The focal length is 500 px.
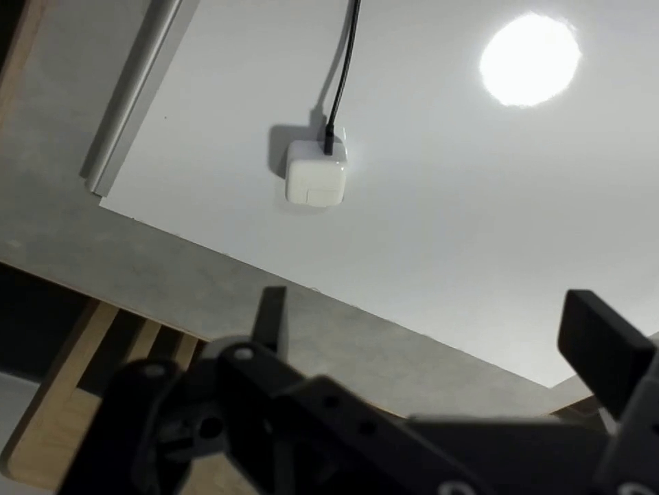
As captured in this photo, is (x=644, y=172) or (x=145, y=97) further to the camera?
(x=644, y=172)

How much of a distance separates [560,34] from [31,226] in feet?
1.50

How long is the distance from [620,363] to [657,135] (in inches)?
13.59

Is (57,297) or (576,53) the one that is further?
(57,297)

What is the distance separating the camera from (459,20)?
330 millimetres

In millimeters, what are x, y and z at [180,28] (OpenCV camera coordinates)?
(-97, -142, 329)

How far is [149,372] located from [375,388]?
24.29 inches

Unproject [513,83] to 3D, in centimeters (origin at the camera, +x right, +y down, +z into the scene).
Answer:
(13.2, -11.8, 36.2)

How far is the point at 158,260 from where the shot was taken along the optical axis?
491 millimetres

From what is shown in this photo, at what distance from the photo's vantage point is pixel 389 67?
0.35m

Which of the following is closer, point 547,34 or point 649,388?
point 649,388

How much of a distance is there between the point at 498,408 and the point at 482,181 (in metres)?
0.43

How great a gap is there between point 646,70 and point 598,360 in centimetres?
31.0

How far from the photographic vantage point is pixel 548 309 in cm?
55.1

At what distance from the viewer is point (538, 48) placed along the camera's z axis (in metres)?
0.34

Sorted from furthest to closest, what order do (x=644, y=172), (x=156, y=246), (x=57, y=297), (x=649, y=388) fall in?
(x=57, y=297) → (x=156, y=246) → (x=644, y=172) → (x=649, y=388)

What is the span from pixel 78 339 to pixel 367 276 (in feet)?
1.26

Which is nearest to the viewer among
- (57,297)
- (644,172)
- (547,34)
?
(547,34)

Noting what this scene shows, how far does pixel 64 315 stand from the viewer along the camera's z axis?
1.61m

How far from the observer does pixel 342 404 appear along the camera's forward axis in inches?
3.57

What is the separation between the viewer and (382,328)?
58.8 cm

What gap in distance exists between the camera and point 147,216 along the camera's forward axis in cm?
44.4

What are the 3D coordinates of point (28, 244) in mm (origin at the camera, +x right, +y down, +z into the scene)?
(-281, -3, 474)
